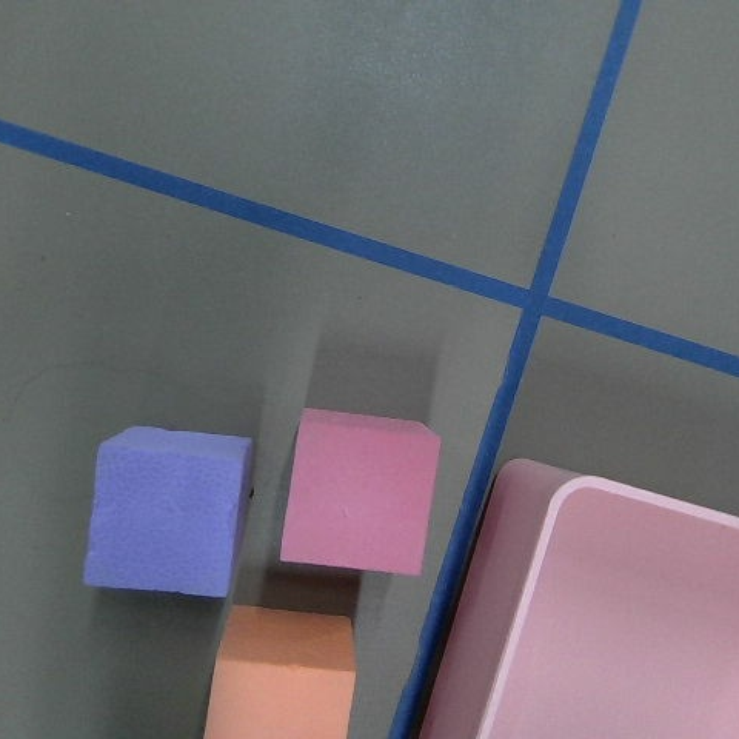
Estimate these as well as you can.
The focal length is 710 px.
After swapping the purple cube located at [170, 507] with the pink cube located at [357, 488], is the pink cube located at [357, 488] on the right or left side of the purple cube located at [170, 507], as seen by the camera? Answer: Left
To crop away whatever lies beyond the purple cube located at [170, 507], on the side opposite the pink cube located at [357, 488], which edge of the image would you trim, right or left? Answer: Left
